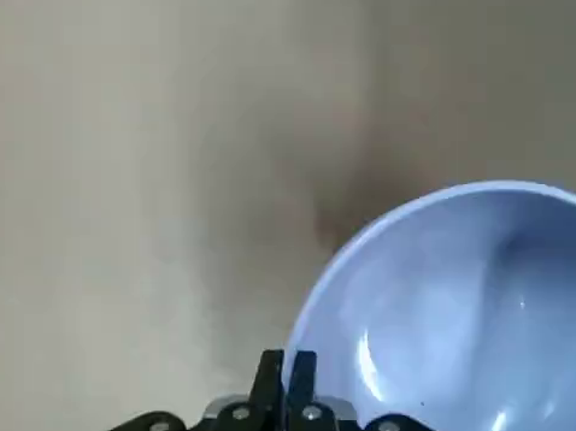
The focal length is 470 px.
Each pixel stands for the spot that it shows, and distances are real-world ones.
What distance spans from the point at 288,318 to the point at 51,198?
0.420 feet

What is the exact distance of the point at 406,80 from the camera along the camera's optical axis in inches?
7.97

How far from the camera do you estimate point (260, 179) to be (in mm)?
217

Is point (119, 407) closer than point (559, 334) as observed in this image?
No

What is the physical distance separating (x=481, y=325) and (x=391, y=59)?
0.118 meters

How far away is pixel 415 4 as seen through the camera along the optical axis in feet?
0.646

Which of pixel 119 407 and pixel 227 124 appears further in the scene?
pixel 119 407

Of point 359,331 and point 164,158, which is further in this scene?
point 164,158

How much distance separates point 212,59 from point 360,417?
16.2cm

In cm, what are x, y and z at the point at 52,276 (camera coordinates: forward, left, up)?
(23.7, 11.7, -3.0)

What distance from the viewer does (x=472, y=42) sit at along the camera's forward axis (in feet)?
0.645

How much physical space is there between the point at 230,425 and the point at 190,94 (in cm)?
15.3

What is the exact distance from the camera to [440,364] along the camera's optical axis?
18.0cm

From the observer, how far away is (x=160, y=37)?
212 mm

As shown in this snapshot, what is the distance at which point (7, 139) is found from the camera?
22.8 cm

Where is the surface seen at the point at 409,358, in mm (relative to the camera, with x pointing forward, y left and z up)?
(181, -48, -56)

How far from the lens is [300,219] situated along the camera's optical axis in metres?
0.218

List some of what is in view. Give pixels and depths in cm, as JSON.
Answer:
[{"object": "bowl", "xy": [507, 328], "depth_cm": 17.4}]
